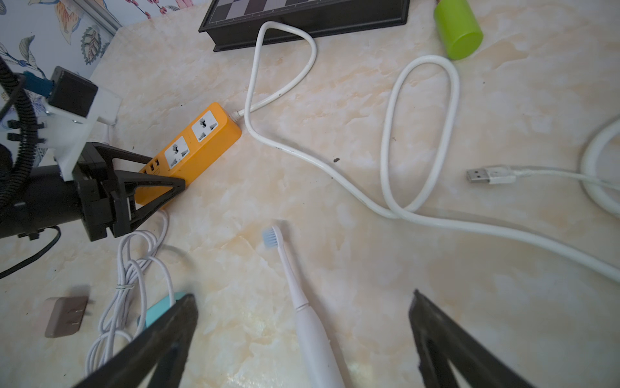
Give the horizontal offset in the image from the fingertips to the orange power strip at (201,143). 131 mm to the left.
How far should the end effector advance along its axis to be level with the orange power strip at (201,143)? 206 mm.
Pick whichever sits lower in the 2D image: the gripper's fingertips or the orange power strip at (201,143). The gripper's fingertips.
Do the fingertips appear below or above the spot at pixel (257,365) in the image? Above.
